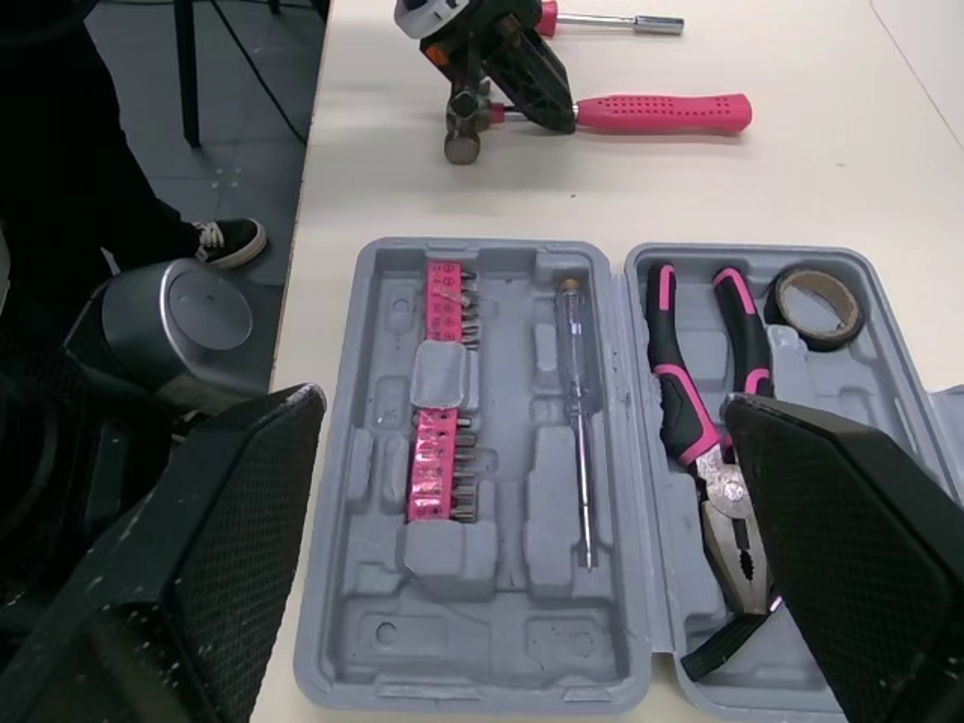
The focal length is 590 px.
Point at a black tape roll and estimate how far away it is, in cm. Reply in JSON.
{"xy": [808, 279], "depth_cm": 27.7}
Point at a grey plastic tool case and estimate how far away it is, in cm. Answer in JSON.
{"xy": [430, 616], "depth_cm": 21.1}
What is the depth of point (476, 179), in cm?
32.9
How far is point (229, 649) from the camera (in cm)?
6.4
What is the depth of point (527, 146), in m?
0.343
